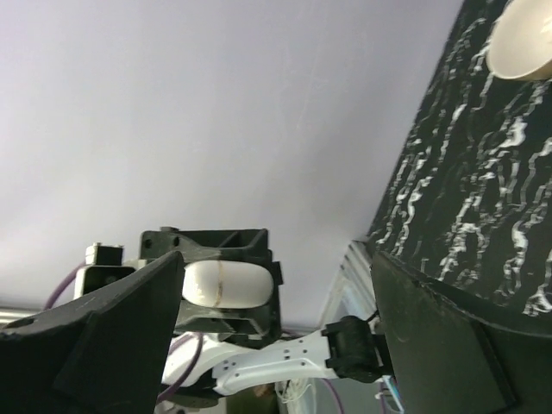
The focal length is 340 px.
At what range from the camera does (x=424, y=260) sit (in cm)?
57.0

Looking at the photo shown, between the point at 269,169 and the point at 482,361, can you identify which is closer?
the point at 482,361

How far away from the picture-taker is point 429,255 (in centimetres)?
56.1

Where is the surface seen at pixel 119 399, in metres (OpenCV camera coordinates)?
(-0.042, 0.050, 0.088)

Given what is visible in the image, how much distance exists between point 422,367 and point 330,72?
0.63m

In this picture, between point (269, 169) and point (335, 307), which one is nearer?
point (269, 169)

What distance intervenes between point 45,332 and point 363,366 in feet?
1.62

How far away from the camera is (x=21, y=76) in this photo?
56.5cm

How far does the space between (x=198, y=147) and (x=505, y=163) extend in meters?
0.52

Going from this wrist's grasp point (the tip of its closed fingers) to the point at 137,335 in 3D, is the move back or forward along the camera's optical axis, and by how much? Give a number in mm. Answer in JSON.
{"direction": "back", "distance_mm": 50}

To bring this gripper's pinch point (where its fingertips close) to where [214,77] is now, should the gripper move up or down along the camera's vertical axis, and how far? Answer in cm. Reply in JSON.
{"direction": "up", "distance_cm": 26.3}

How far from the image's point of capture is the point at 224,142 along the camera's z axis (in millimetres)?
670

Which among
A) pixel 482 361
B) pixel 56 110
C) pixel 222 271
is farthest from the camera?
pixel 56 110

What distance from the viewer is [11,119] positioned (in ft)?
1.94

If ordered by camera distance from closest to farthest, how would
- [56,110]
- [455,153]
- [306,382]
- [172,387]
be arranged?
[172,387] < [455,153] < [56,110] < [306,382]

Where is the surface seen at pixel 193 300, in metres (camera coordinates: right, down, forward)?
(-0.041, 0.043, 0.160)

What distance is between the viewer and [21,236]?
68.7cm

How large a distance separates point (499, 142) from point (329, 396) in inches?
25.60

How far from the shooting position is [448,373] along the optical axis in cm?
7.9

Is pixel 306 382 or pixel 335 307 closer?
pixel 335 307

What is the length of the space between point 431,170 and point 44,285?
0.84m

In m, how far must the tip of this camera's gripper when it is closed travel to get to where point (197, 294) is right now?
0.04

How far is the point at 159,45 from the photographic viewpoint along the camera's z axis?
57.8 cm

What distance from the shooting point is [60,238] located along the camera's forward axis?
0.70 meters

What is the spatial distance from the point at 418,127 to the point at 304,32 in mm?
279

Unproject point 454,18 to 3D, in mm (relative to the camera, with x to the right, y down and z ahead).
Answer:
(315, -345, 599)

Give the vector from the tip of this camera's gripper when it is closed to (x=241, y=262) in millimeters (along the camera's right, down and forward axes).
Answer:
(-17, 7, 20)
